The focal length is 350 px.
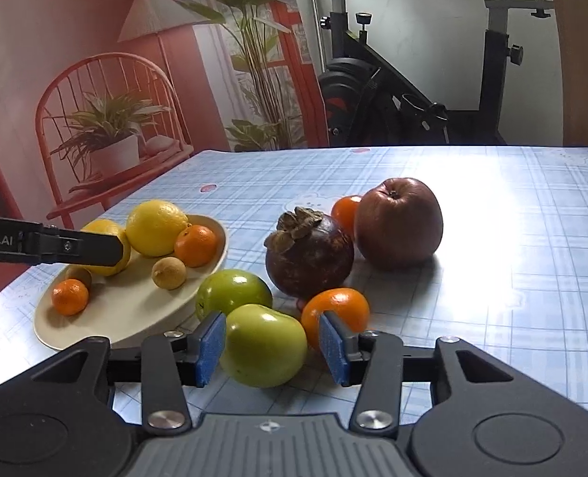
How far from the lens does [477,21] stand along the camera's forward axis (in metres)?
0.912

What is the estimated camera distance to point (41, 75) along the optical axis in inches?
25.77

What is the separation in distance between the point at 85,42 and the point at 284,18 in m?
0.631

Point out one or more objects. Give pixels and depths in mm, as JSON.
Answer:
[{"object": "green apple", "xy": [266, 352], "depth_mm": 160}, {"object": "cream plate", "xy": [120, 321], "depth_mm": 259}]

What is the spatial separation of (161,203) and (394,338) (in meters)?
0.283

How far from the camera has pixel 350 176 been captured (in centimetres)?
41.0

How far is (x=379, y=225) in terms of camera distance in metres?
0.226

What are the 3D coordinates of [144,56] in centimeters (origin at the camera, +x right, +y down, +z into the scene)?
(-39.7, -49.3, 80.2)

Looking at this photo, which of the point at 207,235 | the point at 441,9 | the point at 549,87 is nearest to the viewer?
the point at 207,235

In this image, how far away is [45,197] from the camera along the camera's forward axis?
0.761m

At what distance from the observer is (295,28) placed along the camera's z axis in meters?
1.031

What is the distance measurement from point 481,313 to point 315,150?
389 millimetres

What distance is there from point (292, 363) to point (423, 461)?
12.5cm

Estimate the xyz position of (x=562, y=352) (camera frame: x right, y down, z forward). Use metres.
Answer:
(0.148, 0.062, 0.146)

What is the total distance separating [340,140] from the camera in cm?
131.1

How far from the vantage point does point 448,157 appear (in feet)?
1.314

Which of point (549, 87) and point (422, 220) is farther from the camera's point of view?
point (549, 87)

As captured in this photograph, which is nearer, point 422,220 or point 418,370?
point 418,370
